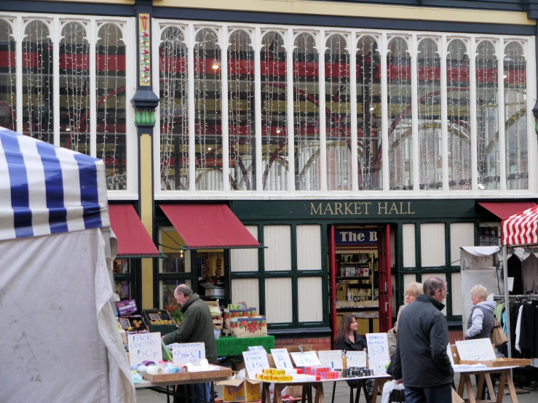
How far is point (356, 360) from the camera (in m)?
10.203
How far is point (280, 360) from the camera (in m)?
10.203
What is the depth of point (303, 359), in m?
10.320
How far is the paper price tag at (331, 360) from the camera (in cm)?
1023.4
